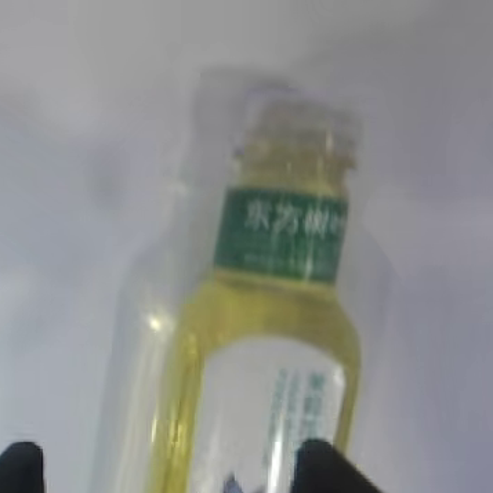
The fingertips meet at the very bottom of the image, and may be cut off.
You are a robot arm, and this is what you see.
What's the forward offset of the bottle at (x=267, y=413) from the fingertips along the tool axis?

The bottle at (x=267, y=413): 2.9 inches.

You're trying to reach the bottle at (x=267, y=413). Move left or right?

The answer is right.

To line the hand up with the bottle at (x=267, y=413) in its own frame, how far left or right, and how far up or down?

It's 1.2 inches right and 1.1 inches down.

